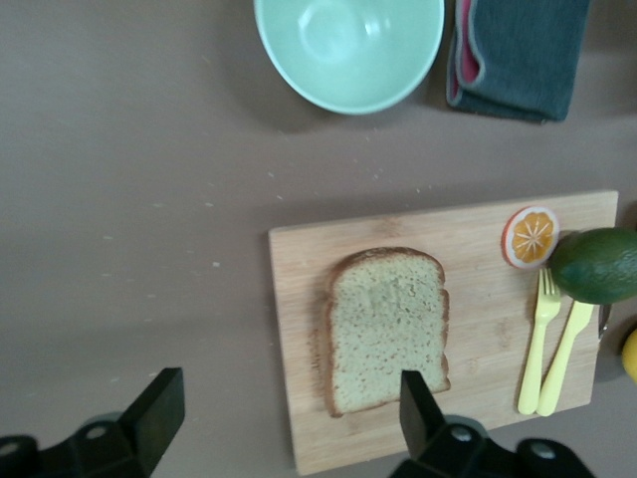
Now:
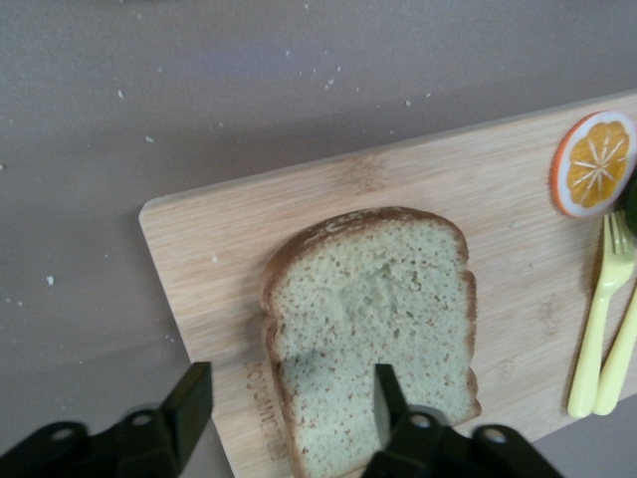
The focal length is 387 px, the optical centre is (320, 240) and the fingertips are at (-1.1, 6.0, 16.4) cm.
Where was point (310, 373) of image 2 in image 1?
[347, 335]
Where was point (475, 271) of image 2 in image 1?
[451, 292]
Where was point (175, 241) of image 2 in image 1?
[285, 251]
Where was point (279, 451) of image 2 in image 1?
[318, 391]
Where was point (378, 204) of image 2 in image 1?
[395, 244]
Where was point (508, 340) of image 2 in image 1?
[473, 344]
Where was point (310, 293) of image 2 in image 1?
[353, 287]
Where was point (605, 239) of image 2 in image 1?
[540, 285]
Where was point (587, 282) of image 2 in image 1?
[530, 313]
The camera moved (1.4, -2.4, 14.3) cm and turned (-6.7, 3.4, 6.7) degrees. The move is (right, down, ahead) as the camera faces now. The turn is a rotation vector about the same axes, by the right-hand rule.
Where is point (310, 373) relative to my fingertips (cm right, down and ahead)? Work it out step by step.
Match in image 1: (347, 335)
Lens distortion: small
With the camera's turn undone = (347, 335) rotated by (6.7, -3.4, -6.7) degrees = (332, 286)
Shift in y = 286 - 373 = -87 px
Pixels from centre = 286 - 240 = 46 px
Depth = (focal length × move down - pixels from centre × move ahead) / shift = (387 × (-2.4) - 46 × 14.3) / (-87) = (-928.8 - 657.8) / (-87) = -1586.6 / (-87) = 18.2 cm
Right of the camera = (x - centre x) × depth / focal length = (310 - 320) × 18.2 / 387 = -0.5 cm
Down from the camera = (y - centre y) × depth / focal length = (373 - 240) × 18.2 / 387 = 6.3 cm
Offset = (right, down, depth) - fingertips = (-0.5, 6.3, 18.2) - (-1.1, 6.0, 16.4) = (0.6, 0.3, 1.8) cm
Between the fingers? no
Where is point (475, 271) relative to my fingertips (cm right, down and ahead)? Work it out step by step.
Match in image 1: (451, 292)
Lens distortion: small
With the camera's turn undone = (451, 292) rotated by (6.7, -3.4, -6.7) degrees = (428, 232)
Shift in x = 428 - 475 = -47 px
Pixels from centre = 428 - 320 = 108 px
Depth = (focal length × move right - pixels from centre × move ahead) / shift = (387 × 1.4 - 108 × 14.3) / (-47) = (541.8 - 1544.4) / (-47) = -1002.6 / (-47) = 21.3 cm
Right of the camera = (x - centre x) × depth / focal length = (475 - 320) × 21.3 / 387 = 8.5 cm
Down from the camera = (y - centre y) × depth / focal length = (271 - 240) × 21.3 / 387 = 1.7 cm
Offset = (right, down, depth) - fingertips = (8.5, 1.7, 21.3) - (-1.1, 6.0, 16.4) = (9.6, -4.3, 4.9) cm
Between the fingers? no
